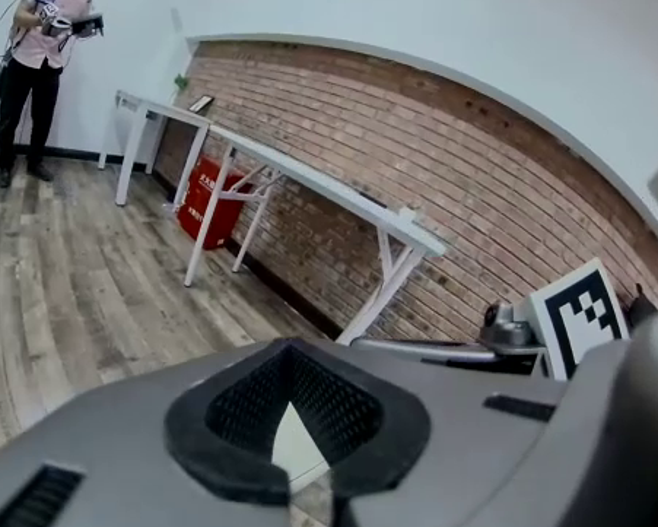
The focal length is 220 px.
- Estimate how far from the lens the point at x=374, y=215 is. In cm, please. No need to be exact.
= 48
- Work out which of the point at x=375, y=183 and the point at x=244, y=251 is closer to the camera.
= point at x=375, y=183
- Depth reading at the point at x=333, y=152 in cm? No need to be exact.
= 105
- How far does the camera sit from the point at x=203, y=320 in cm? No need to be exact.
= 85
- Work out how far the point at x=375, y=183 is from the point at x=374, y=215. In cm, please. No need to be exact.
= 62
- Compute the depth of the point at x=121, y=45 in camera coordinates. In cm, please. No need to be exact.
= 72
